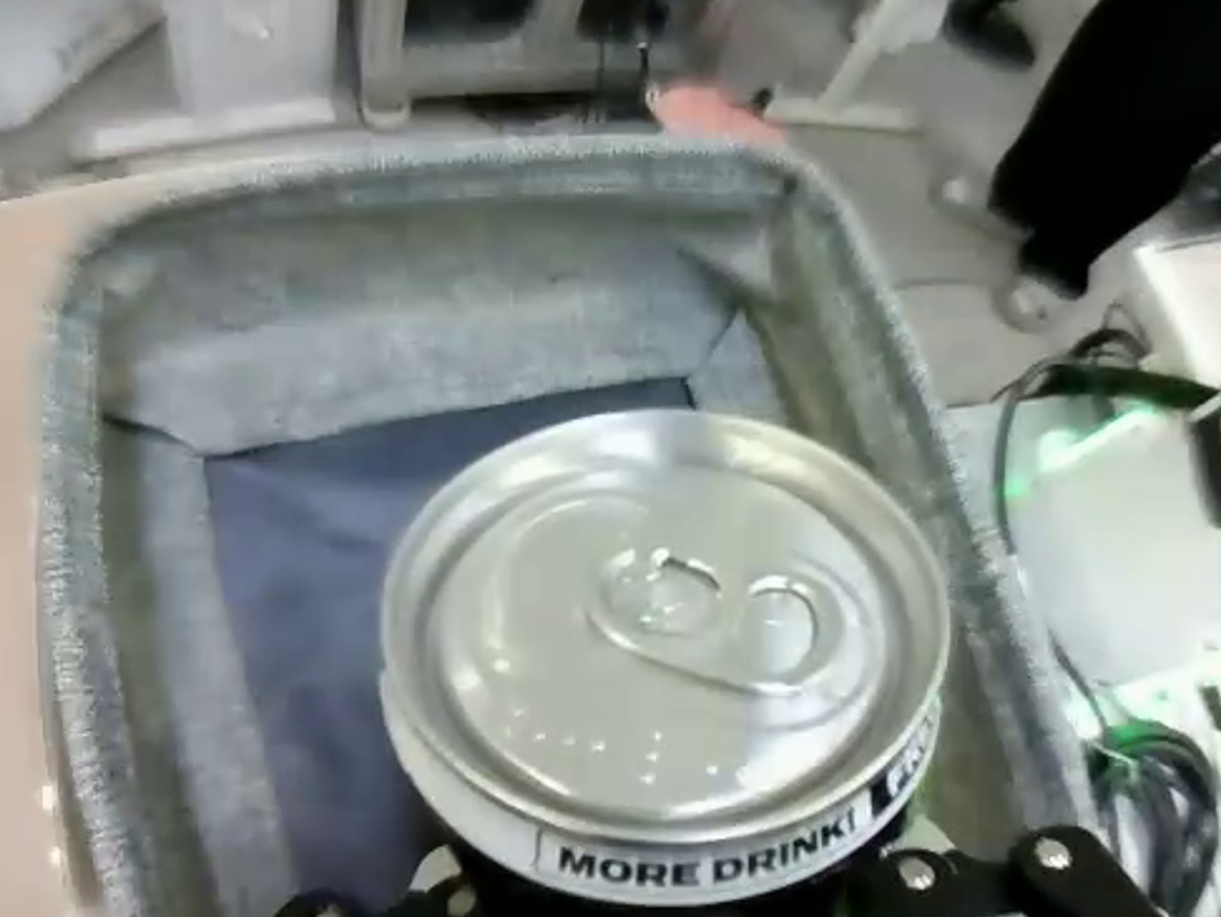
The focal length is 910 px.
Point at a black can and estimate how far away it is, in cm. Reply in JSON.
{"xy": [664, 651], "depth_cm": 9.9}
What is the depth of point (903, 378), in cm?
24.8
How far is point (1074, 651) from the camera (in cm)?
46.6
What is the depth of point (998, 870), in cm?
10.6
